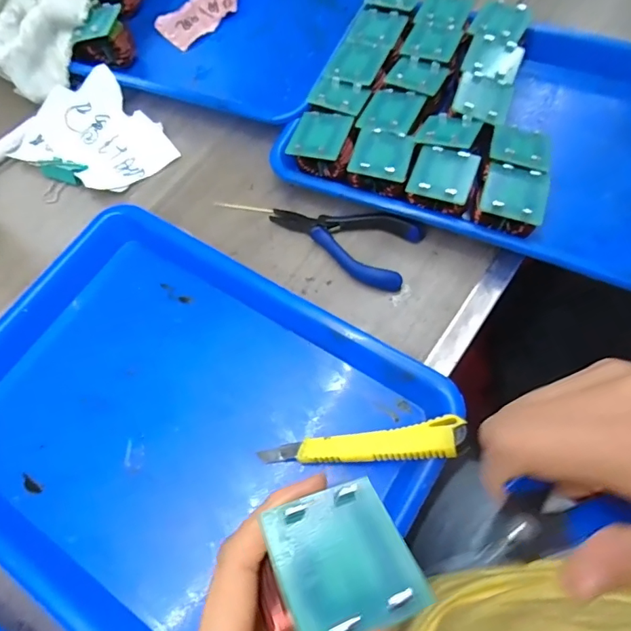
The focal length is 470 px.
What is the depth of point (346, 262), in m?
0.379
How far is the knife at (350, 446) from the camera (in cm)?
30.6
